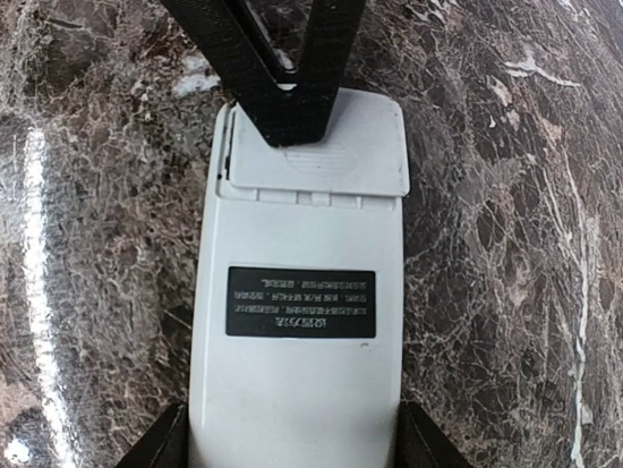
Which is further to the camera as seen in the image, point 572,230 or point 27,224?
point 572,230

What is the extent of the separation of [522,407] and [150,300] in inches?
5.47

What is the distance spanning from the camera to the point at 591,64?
201mm

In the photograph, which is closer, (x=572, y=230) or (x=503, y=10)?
(x=572, y=230)

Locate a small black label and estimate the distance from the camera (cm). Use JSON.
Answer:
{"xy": [299, 301], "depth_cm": 9.3}

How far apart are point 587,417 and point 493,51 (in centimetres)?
18.2

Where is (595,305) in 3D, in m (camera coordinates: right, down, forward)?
(0.135, 0.034, 0.149)

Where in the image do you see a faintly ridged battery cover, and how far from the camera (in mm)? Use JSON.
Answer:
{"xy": [359, 158], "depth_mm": 103}

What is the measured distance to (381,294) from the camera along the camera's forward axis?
0.10 metres

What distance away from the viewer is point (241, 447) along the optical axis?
0.08 m

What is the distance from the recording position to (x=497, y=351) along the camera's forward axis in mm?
128

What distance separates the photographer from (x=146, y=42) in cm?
11.9

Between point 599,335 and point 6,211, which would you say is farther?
point 599,335

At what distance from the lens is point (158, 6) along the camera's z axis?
123 millimetres

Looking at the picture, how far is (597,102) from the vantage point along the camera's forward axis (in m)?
0.19

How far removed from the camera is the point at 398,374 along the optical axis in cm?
9.3

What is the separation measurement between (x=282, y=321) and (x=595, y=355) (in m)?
0.15

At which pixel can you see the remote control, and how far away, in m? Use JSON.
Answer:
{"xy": [297, 384], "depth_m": 0.088}

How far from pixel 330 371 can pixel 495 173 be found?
107 millimetres

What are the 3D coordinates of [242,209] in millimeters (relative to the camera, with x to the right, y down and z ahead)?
(-17, -6, 96)
